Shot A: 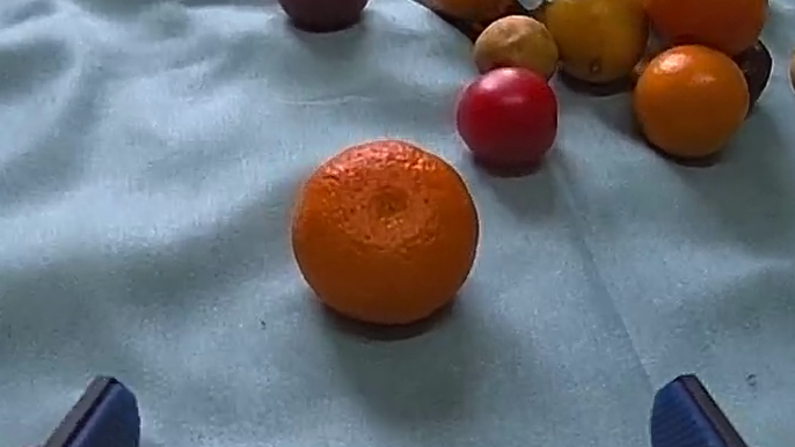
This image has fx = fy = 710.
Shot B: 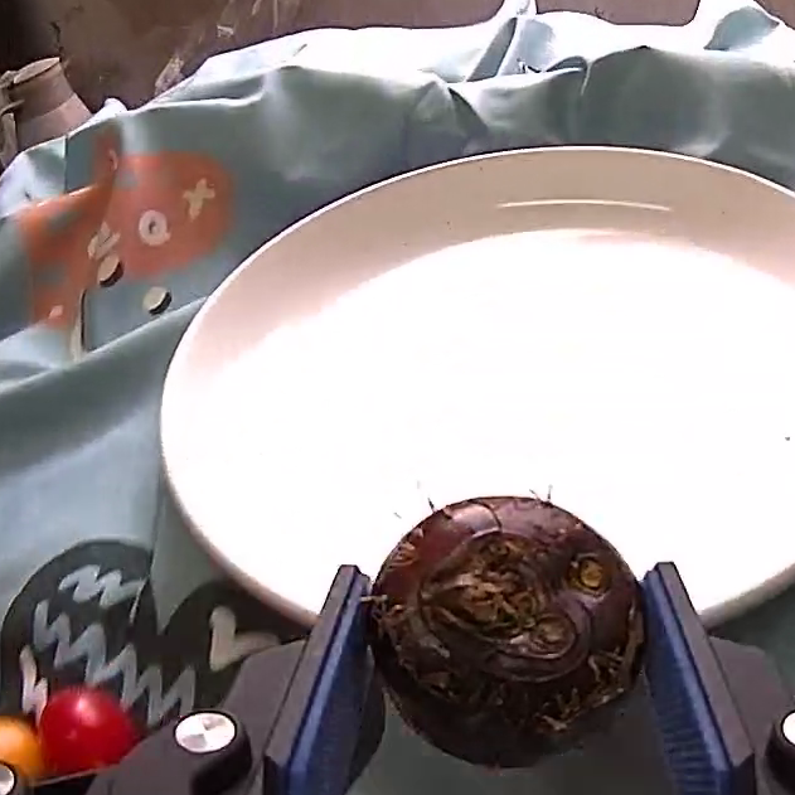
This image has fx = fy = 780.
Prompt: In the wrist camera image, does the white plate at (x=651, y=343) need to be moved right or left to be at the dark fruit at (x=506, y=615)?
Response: left

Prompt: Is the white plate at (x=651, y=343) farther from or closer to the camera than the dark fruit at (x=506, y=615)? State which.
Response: farther

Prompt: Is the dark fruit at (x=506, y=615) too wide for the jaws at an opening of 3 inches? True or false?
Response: false

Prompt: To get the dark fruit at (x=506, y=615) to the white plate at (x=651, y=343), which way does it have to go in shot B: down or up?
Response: up

